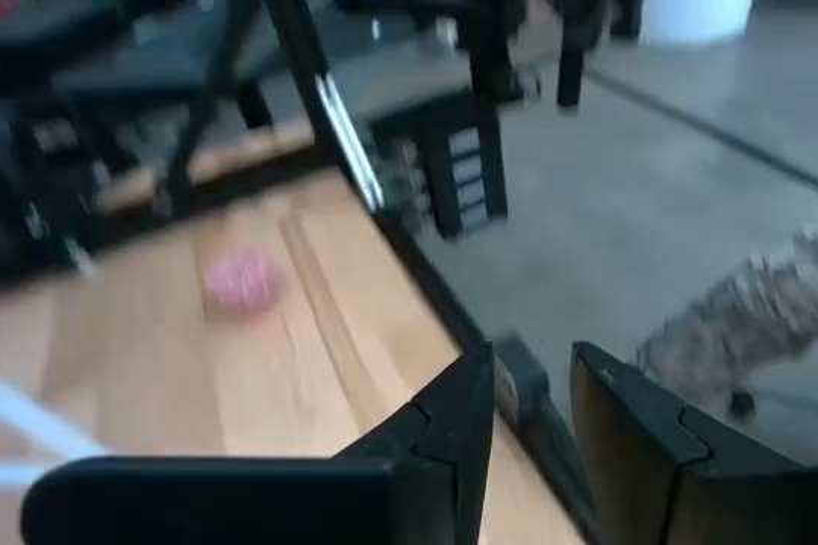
Before grasping the pink sponge, should you move the gripper right? (yes/no)
Answer: No
The pink sponge: still ahead of the fingertips after they advance 8.7 inches in the direction they face? (yes/no)
Answer: Yes
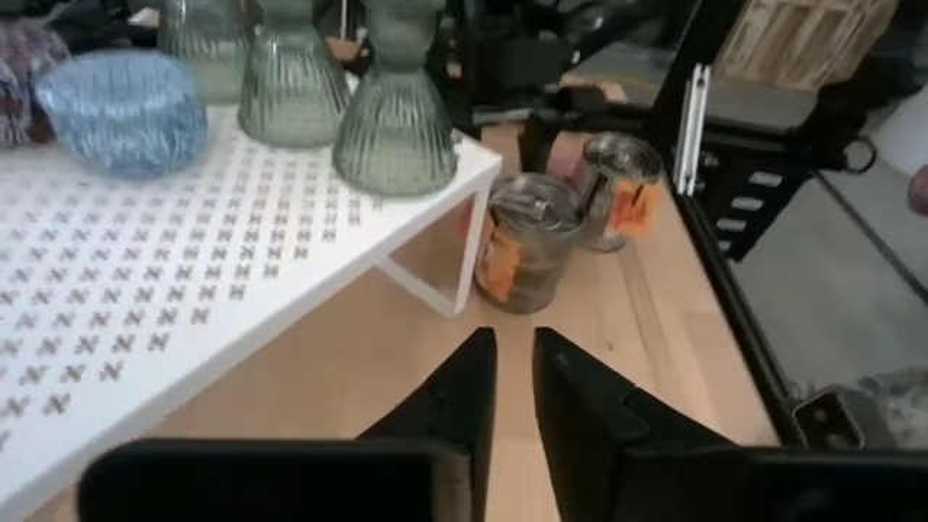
Before grasping the patterned blue holder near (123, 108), should you move the gripper right? (yes/no)
Answer: No
The patterned blue holder: still ahead of the fingertips after they advance 10 inches in the direction they face? (yes/no)
Answer: No
